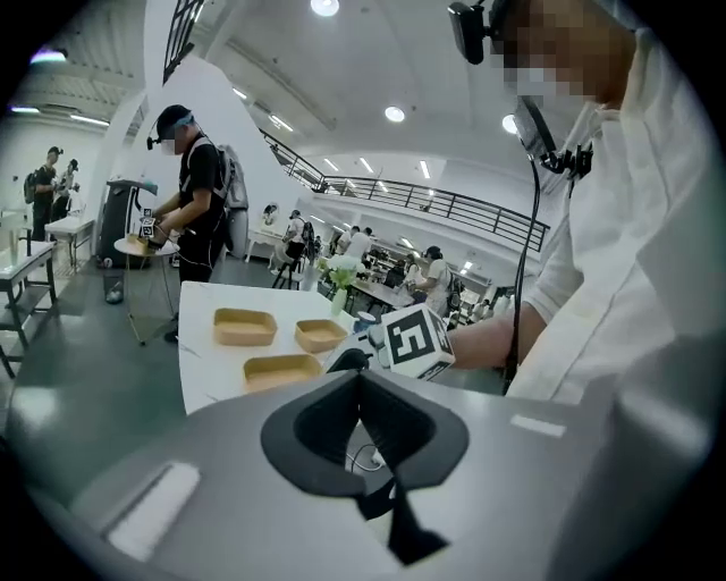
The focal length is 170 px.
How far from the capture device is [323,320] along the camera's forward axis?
23.18 inches

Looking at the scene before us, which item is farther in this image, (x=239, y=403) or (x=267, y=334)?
(x=267, y=334)

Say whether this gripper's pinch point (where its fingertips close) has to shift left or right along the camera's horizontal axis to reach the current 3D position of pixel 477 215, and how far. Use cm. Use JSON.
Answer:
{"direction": "right", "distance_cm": 278.3}

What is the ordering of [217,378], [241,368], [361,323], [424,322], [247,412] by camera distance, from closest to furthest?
1. [247,412]
2. [424,322]
3. [217,378]
4. [241,368]
5. [361,323]

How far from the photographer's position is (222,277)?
95.22 inches

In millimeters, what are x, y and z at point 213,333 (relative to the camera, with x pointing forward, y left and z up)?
(344, 372, -115)

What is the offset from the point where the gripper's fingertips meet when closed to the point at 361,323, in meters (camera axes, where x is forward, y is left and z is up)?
(0.543, 0.011, -0.088)

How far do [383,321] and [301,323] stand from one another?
1.241 feet

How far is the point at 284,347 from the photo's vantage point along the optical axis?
428 mm

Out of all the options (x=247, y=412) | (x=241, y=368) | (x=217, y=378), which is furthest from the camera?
(x=241, y=368)

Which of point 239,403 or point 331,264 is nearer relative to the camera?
point 239,403

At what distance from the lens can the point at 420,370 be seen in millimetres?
165

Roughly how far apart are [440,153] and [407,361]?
17.580 ft

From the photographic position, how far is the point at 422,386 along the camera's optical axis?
0.082 meters

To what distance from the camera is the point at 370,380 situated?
0.299ft

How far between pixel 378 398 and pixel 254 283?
3273 mm

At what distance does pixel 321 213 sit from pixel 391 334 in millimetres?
6218

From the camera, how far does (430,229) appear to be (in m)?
4.109

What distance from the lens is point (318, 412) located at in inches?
2.66

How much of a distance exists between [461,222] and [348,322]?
13.715ft

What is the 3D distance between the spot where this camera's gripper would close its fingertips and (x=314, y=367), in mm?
318

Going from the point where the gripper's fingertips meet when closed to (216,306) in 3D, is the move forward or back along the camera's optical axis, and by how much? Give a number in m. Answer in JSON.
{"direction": "forward", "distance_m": 0.336}

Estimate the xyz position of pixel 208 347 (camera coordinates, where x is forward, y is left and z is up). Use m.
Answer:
(0.295, 0.344, -0.135)

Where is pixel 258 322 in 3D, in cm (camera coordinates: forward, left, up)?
(46.7, 31.4, -10.8)

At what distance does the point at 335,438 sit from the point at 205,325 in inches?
18.90

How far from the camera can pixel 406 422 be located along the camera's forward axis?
0.066m

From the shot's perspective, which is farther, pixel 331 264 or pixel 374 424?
pixel 331 264
